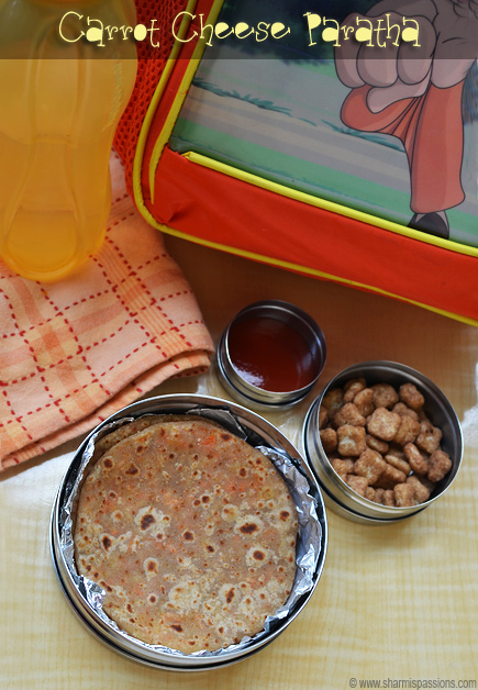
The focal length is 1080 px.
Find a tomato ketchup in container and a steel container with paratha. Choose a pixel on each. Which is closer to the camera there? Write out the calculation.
Tomato ketchup in container: pixel (270, 355), depth ≈ 56.6 cm
Steel container with paratha: pixel (187, 533), depth ≈ 51.3 cm
Comparison: 51.3 < 56.6
Closer to the camera: steel container with paratha
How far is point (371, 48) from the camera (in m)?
0.482
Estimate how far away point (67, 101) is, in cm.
47.8
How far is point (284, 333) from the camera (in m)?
0.572
